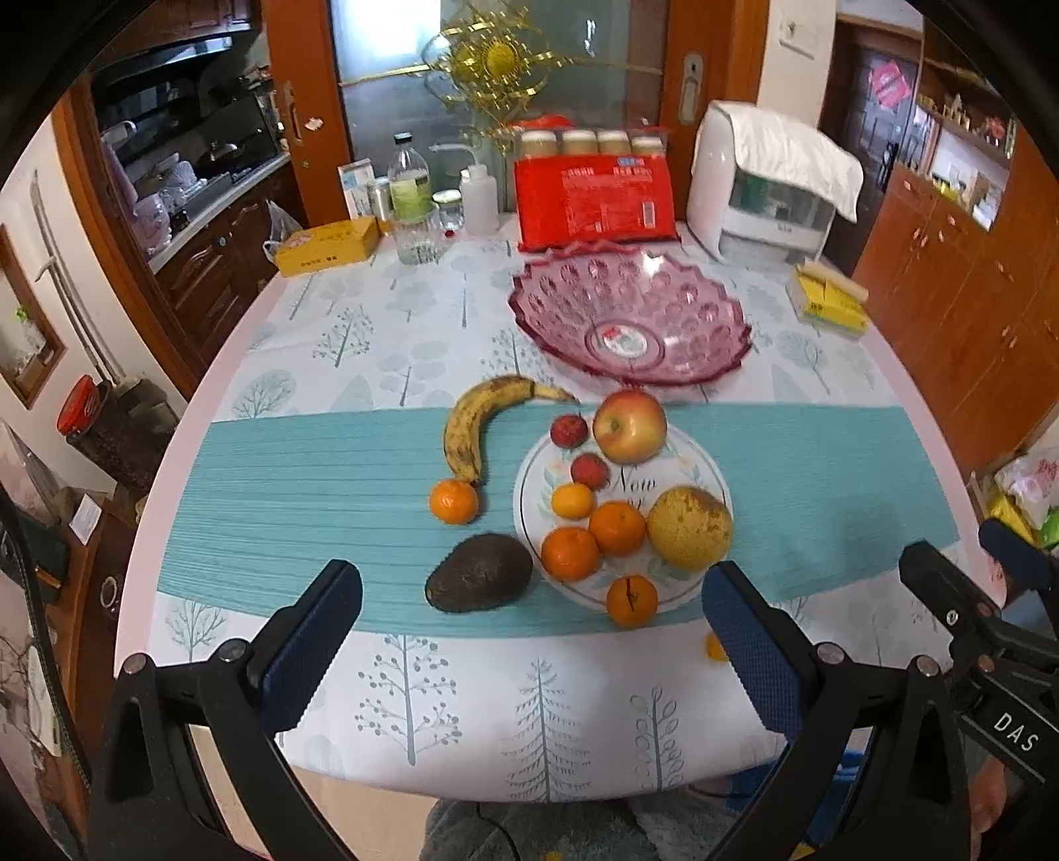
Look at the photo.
Prompt: Report the longest visible dimension of the avocado. I need it in centimeters. Round it. Reply in plain English.
Response: Measured along its longest side, the avocado is about 8 cm.

Prompt: ok so the white plate and the pink bowl, which one is further away from the camera in this shot
Reply in plain English.
Response: As for the white plate and the pink bowl, the farther away is the pink bowl.

